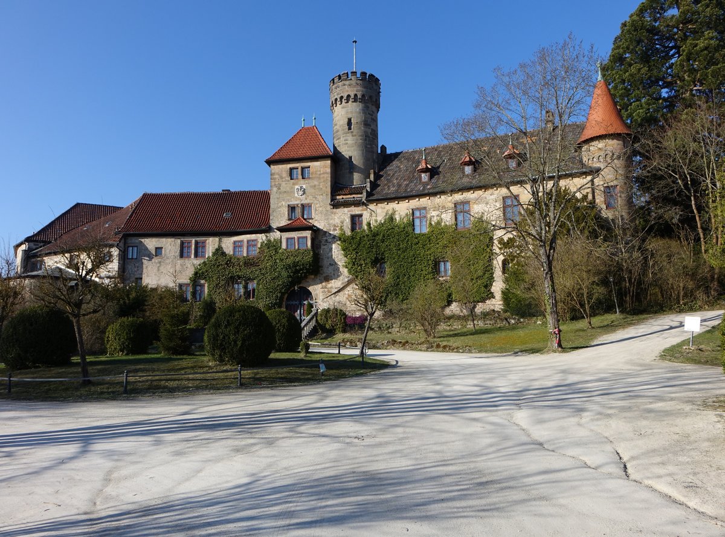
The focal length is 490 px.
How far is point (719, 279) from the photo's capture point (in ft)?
86.4

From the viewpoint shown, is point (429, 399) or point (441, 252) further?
point (441, 252)

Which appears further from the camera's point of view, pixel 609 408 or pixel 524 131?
pixel 524 131

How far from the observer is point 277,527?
423 cm

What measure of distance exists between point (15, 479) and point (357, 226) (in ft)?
104

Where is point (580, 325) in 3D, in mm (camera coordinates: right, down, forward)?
(11059, 2914, 24859)

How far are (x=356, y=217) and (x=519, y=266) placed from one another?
12778 mm

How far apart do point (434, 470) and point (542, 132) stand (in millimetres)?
19182

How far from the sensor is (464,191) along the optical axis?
112 feet

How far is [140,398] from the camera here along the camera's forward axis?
12.1 meters

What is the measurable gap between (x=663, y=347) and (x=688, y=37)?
27.0 metres

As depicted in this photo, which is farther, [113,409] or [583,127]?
[583,127]

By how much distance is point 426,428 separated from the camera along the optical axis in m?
7.71

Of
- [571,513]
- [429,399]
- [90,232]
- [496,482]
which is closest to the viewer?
[571,513]

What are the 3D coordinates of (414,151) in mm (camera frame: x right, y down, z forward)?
(4095, -9244, 38812)

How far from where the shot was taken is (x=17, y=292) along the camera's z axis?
22.5m

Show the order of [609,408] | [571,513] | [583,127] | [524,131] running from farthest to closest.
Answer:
[583,127]
[524,131]
[609,408]
[571,513]

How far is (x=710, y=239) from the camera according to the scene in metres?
26.0

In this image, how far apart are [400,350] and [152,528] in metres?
21.6

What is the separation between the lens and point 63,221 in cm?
4562

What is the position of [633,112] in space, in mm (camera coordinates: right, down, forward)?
(18075, -10397, 32656)

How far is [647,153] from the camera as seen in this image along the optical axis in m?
29.1

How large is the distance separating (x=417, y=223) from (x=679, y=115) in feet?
57.3
